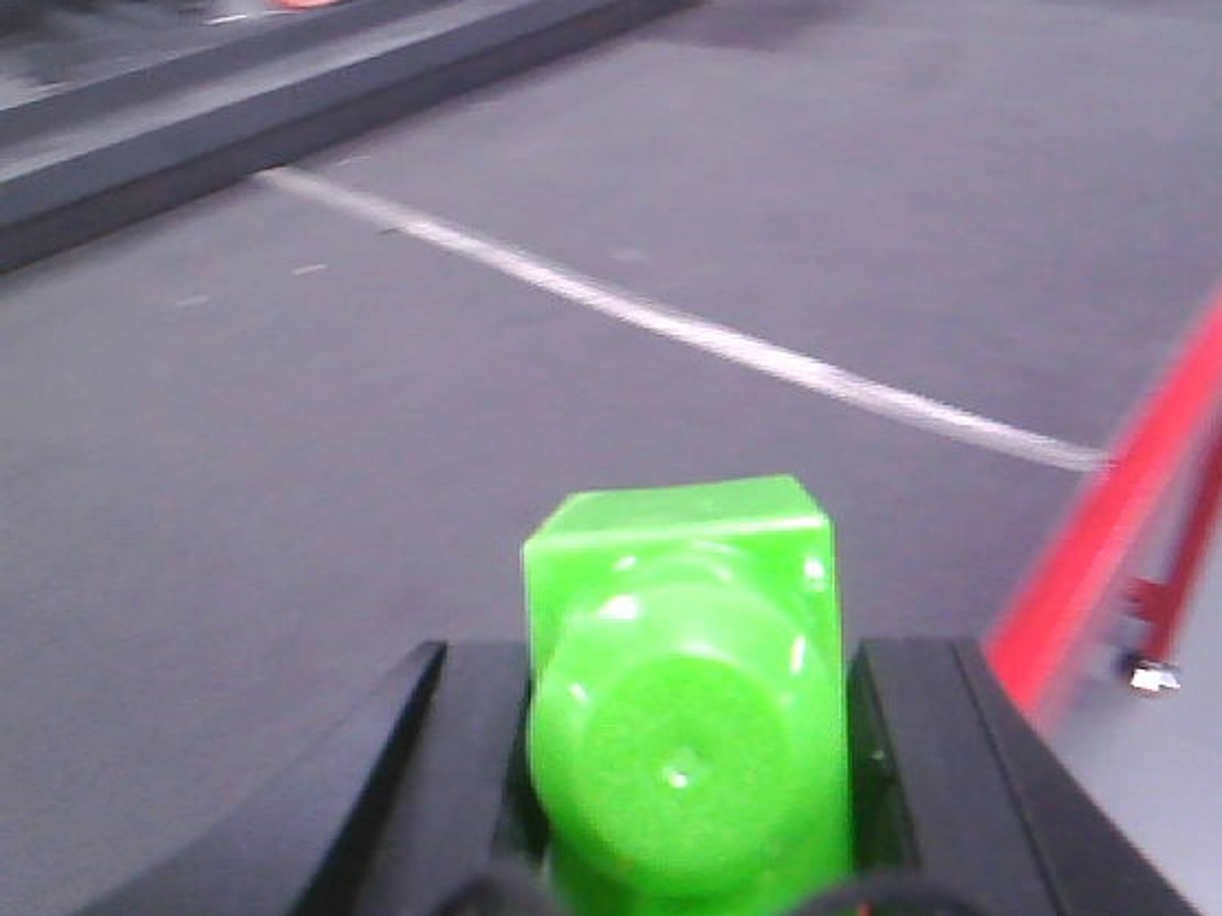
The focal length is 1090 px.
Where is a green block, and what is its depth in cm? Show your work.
Position in the image: (681, 582)
Opposite edges: (526, 736), (849, 723)
Apparent span = sqrt((849 - 526)**2 + (736 - 723)**2) = 323 px
Real span ~ 3.0 cm
Depth = focal length * real span / apparent span = 1090 * 3.0 / 323 = 10.1 cm
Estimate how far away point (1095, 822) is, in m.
0.107
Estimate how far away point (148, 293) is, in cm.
93.9
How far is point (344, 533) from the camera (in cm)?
66.9
